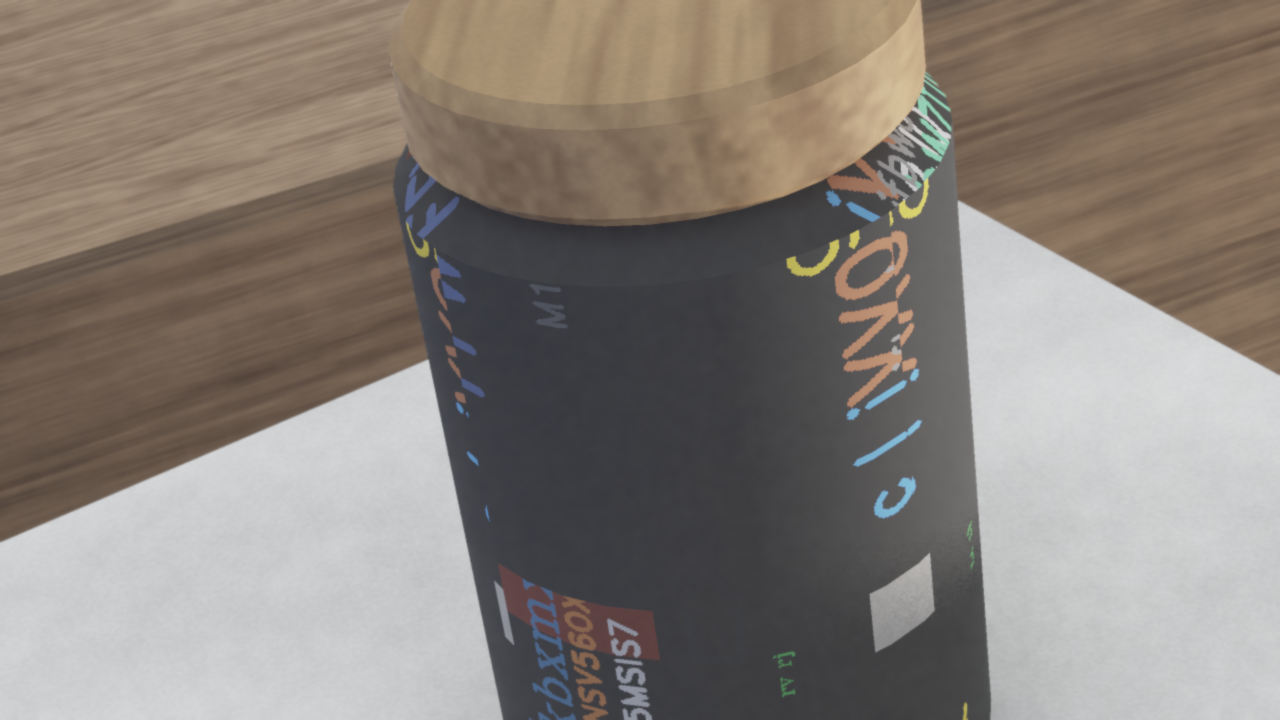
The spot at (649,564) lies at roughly 29cm from the camera.
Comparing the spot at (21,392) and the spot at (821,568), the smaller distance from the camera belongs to the spot at (821,568).
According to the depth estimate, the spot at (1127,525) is 38cm from the camera.
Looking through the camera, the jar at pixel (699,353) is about 27cm away.
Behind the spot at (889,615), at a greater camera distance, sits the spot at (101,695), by 8cm.
